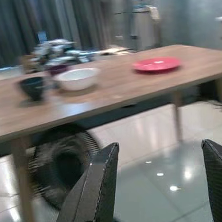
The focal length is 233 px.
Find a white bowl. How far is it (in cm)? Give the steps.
Pixel: (76, 77)
Endpoints: (56, 82), (97, 77)
Apparent span = √((97 − 56)² + (82 − 77)²) = 41 px
True span ≈ 14.3 cm
Depth = focal length × true span / apparent span = 233 × 14.3 / 41 = 81.3 cm
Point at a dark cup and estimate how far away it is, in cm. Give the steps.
Pixel: (32, 88)
Endpoints: (31, 77), (31, 101)
Apparent span = 101 − 77 = 24 px
True span ≈ 7.9 cm
Depth = focal length × true span / apparent span = 233 × 7.9 / 24 = 76.7 cm
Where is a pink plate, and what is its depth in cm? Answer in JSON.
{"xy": [155, 65], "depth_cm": 97.4}
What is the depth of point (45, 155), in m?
0.798
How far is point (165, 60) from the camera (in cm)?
100.1
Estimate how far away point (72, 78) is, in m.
0.844
